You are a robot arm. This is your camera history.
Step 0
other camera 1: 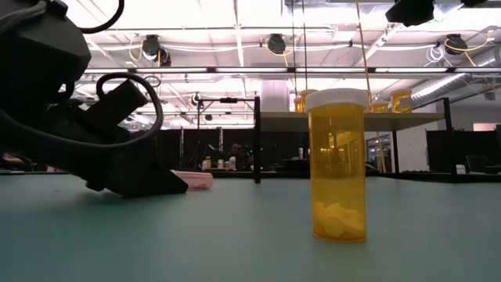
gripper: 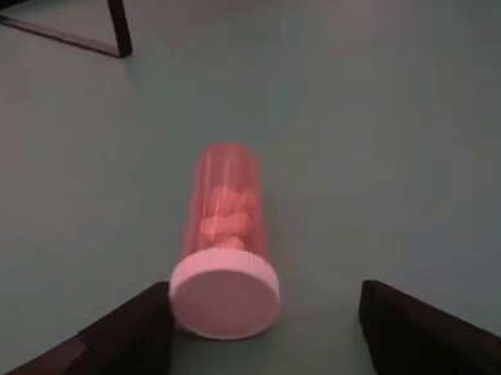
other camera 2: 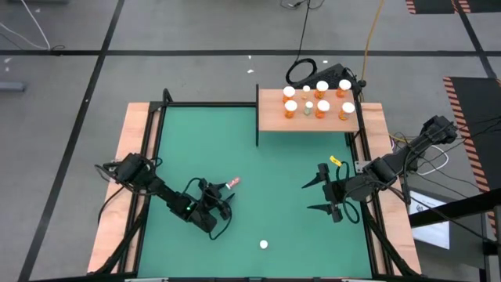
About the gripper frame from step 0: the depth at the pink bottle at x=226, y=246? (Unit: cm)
about 9.8 centimetres
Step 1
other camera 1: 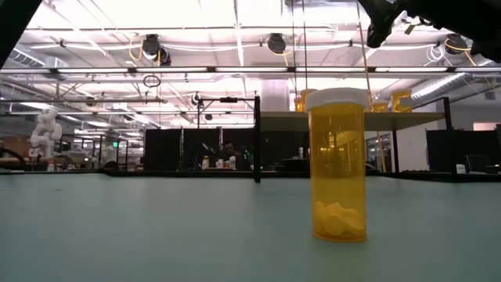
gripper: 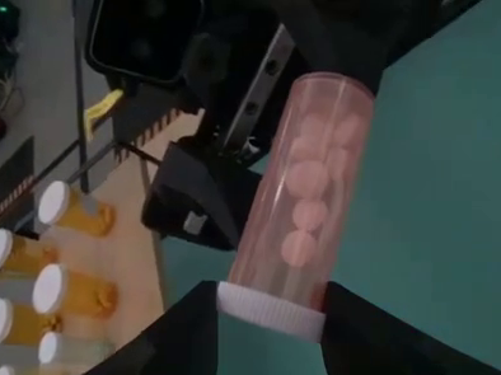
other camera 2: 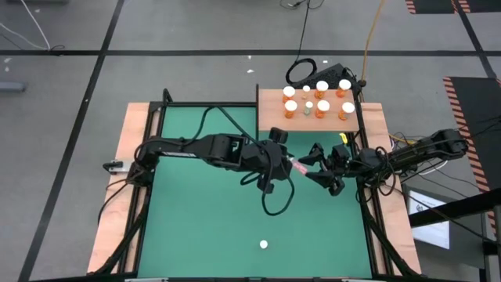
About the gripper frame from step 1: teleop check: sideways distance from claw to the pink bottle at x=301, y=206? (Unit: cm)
0.6 centimetres right
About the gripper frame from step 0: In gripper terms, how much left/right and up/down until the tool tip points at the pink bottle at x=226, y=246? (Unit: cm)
1.1 centimetres left and 1.8 centimetres up
